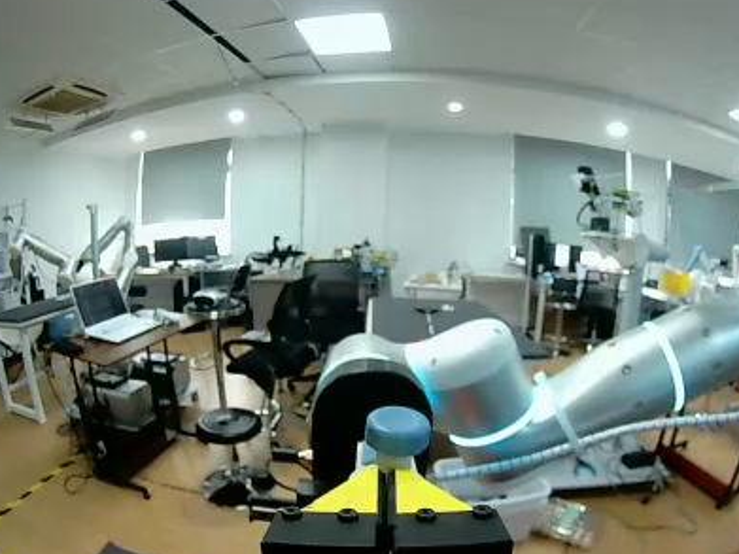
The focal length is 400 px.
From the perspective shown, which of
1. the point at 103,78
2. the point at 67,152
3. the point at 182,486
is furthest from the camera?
the point at 67,152

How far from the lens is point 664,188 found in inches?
175.19

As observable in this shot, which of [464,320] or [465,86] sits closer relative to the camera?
[464,320]

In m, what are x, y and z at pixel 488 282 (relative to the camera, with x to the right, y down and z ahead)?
(1.444, 0.054, 4.741)

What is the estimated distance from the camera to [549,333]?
4254mm

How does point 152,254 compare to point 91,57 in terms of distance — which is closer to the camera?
point 91,57

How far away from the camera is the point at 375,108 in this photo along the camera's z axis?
4.106 m

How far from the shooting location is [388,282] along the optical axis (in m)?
4.903

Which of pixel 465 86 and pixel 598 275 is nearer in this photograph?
pixel 465 86

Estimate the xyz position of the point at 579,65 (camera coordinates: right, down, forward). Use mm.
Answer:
(1597, -1715, 2520)

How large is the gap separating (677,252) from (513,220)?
254.1cm

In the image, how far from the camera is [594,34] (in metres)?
1.999

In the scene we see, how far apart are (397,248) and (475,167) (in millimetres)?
1420

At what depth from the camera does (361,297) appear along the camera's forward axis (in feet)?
11.035

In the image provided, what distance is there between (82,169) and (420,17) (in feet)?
15.216

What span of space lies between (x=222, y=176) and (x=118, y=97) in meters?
2.189

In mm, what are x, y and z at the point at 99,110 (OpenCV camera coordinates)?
(-2823, -1837, 3259)

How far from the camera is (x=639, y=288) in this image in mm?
1766

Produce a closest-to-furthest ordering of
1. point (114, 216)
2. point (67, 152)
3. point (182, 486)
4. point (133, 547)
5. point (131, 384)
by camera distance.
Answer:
1. point (133, 547)
2. point (182, 486)
3. point (131, 384)
4. point (67, 152)
5. point (114, 216)

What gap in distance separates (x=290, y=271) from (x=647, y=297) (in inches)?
157.07

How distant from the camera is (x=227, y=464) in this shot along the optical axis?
1.862m

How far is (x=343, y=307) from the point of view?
9.620 ft

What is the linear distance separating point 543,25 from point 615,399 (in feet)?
8.717
